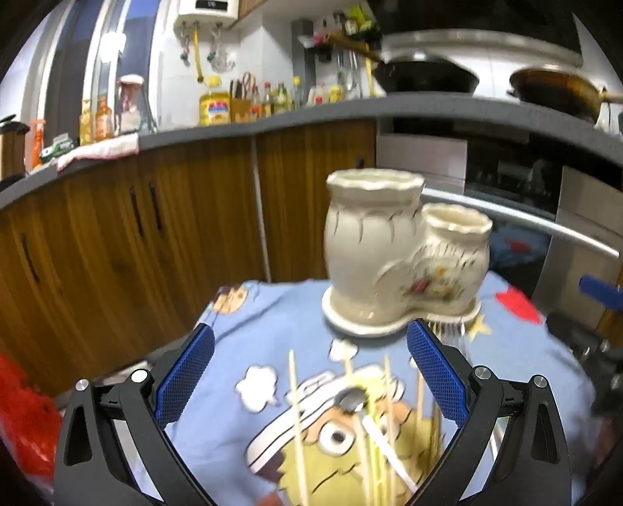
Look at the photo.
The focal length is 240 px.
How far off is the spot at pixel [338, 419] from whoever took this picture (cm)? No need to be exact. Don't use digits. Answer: fifteen centimetres
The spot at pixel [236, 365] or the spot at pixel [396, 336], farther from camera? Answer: the spot at pixel [396, 336]
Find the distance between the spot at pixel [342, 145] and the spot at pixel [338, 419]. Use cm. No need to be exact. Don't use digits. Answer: fifty-four centimetres
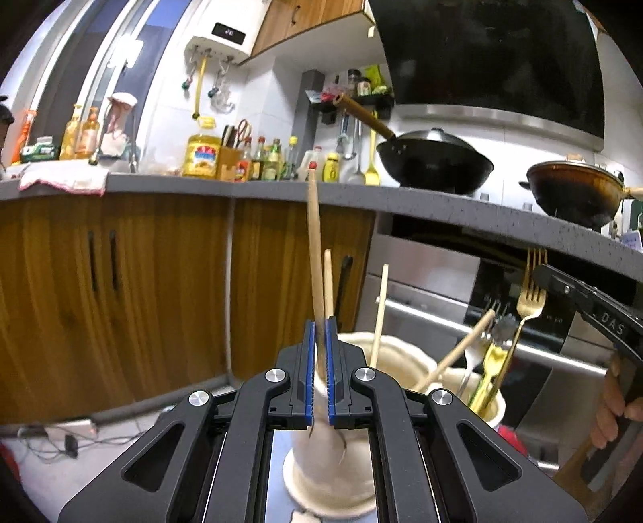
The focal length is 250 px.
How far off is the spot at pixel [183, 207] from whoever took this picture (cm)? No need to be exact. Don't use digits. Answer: fifty-nine centimetres
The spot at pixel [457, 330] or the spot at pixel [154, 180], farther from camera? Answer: the spot at pixel [154, 180]
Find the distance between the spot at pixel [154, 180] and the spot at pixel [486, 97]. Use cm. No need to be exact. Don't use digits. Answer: one hundred seven centimetres
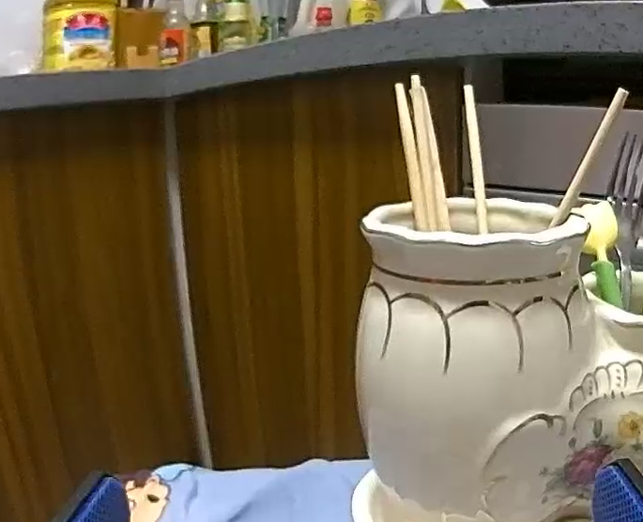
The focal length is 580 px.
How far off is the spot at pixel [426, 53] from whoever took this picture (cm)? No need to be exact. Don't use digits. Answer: forty-nine centimetres
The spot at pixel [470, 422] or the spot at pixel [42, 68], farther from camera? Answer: the spot at pixel [42, 68]
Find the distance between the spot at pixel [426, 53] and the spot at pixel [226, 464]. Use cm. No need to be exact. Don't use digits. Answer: seventy-two centimetres
